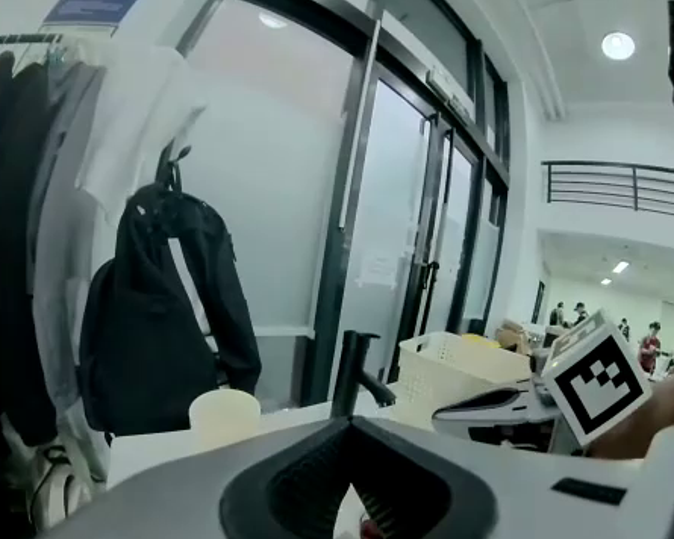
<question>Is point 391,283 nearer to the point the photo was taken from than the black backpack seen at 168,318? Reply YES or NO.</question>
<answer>NO.</answer>
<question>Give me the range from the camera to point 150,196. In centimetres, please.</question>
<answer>Around 33.1 centimetres.</answer>
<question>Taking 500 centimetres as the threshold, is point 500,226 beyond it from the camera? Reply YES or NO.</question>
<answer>NO.</answer>
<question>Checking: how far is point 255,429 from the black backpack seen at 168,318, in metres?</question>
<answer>Approximately 0.218 metres.</answer>
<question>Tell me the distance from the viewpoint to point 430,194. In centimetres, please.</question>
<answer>Point 430,194 sits about 163.6 centimetres away.</answer>
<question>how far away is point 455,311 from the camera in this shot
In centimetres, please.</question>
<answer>It's roughly 213.1 centimetres from the lens.</answer>
